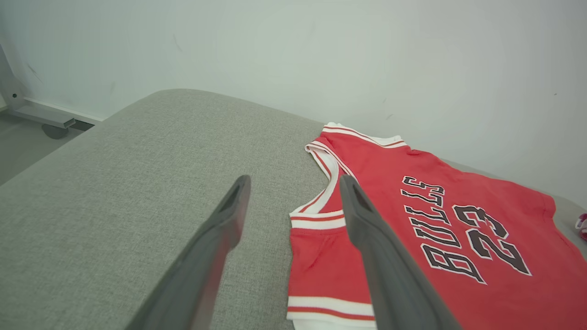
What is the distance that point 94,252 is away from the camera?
16.3 cm

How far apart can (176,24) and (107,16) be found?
180 millimetres

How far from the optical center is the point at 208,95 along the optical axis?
42.2cm

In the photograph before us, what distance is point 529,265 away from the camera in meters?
0.245

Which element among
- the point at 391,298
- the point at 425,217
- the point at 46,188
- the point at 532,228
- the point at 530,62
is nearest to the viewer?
the point at 391,298

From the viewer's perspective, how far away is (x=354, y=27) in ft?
1.612

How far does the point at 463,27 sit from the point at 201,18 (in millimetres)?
588

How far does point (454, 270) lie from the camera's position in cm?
21.5

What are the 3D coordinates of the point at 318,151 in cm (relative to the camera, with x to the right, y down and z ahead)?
(3.6, -0.9, 31.2)

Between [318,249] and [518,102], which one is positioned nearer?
[318,249]

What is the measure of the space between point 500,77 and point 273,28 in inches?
21.89

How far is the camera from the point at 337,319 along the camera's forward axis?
158 mm

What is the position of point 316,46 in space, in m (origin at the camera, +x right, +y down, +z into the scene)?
(0.058, -0.263, 0.518)

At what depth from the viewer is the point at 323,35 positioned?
1.658ft

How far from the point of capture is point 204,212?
0.206 meters

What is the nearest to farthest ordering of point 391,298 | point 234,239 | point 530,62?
point 391,298 < point 234,239 < point 530,62

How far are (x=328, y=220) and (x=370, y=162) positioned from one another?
0.484 ft

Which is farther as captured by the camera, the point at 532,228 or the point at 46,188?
the point at 532,228

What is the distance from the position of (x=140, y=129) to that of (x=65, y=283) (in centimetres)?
19.7

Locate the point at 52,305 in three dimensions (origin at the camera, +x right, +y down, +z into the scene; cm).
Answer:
(-15.5, 9.6, 13.3)

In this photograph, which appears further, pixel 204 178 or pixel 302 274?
pixel 204 178

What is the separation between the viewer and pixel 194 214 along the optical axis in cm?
20.2

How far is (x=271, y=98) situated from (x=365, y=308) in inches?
20.59
